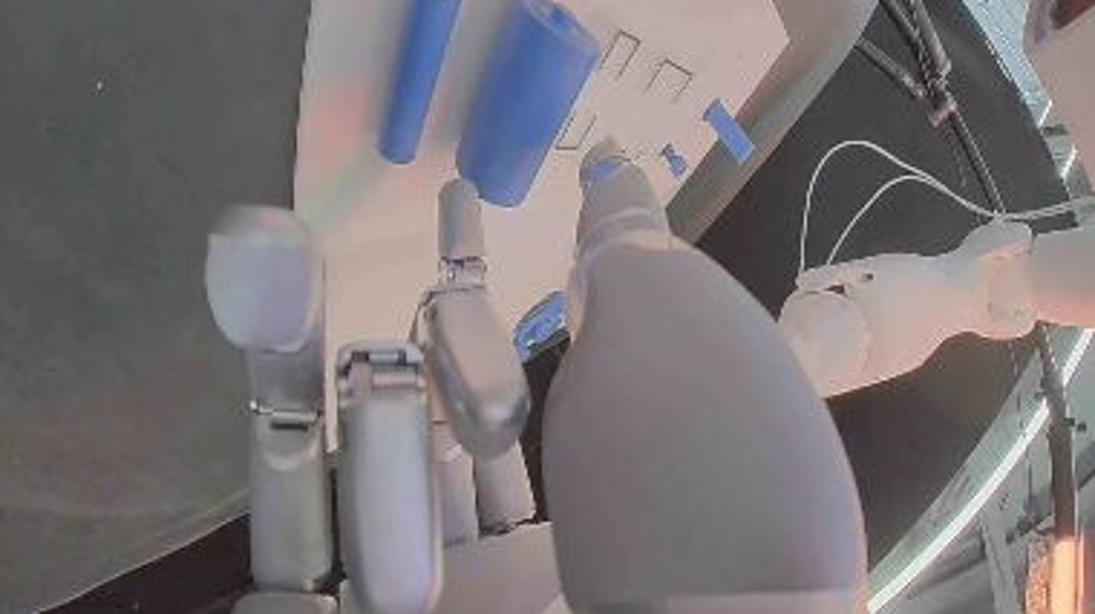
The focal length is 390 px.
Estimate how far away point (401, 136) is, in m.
0.11
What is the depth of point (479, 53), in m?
0.12
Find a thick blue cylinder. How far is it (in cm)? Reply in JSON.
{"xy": [540, 59], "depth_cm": 11.1}
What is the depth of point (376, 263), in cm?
17.0
